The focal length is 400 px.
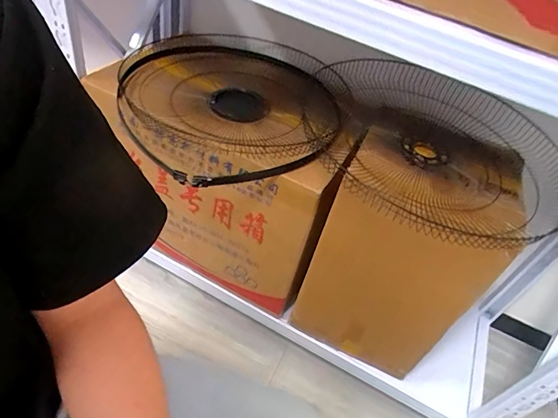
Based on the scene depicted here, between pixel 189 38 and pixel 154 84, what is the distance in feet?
0.697

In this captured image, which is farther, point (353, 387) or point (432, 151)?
point (353, 387)

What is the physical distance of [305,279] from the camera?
938mm

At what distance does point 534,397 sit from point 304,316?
1.661 feet

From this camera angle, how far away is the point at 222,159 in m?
0.807

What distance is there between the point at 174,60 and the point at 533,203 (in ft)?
2.901

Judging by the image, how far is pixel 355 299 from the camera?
87.0cm

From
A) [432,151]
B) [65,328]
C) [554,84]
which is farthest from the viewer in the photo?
[432,151]

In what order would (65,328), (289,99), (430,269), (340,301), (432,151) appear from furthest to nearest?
(289,99)
(340,301)
(432,151)
(430,269)
(65,328)

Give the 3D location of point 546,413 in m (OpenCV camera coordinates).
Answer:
(0.792, 0.603, 1.181)

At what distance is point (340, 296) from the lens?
2.938ft

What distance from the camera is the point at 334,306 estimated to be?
93.3 centimetres

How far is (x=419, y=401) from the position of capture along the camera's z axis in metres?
0.985

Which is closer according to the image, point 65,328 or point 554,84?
point 65,328

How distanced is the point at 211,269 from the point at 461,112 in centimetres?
71.7

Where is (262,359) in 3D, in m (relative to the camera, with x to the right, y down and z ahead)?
(-0.047, 0.427, 1.134)

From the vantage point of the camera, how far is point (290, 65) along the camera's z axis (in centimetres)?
109.4

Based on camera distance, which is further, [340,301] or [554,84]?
[340,301]

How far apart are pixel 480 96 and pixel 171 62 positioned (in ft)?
2.427

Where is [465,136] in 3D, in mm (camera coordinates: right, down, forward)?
(394, -154, 842)

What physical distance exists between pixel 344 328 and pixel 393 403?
29.7cm

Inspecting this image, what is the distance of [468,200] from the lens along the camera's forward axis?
2.253 feet

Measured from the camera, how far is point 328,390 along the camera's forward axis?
1.087m
